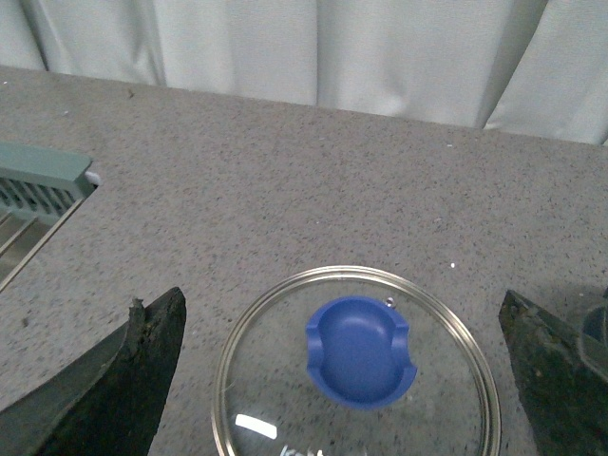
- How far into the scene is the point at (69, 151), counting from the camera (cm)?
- 39.9 cm.
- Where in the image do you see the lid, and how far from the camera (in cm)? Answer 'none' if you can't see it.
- (248, 379), 23.2 cm
